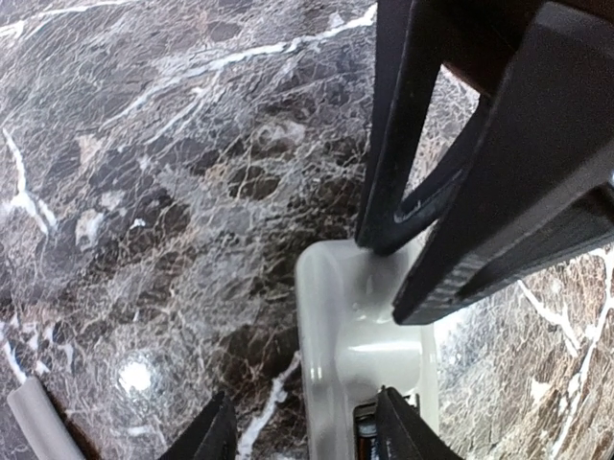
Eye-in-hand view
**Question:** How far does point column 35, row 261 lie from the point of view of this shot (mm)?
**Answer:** Roughly 107 millimetres.

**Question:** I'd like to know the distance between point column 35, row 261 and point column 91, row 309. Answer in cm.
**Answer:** Roughly 3.5 centimetres.

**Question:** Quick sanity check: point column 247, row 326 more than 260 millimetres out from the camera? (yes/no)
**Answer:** No.

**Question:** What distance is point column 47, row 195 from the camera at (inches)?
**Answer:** Roughly 4.5 inches.

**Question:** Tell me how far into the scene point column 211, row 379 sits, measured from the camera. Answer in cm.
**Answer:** Roughly 11.0 centimetres.

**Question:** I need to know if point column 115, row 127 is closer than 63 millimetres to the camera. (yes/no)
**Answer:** No.

